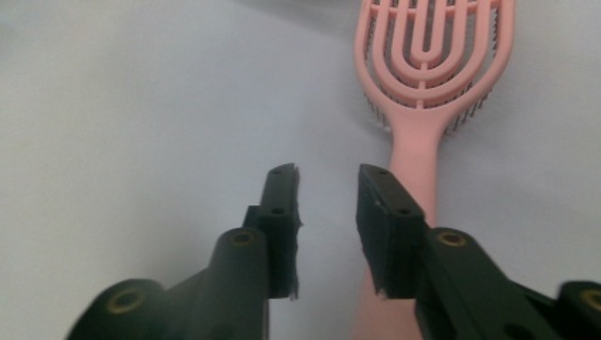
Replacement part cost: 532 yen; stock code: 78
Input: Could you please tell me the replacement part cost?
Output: The replacement part cost is 532 yen.
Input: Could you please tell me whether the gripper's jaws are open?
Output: Yes, they are open.
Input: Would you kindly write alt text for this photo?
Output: A pink vented hairbrush lies on a pale surface beneath a dark robotic gripper.
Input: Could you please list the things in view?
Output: A hairbrush and gripper jaws
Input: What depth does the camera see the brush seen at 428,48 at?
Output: The depth is 15.5 centimetres.
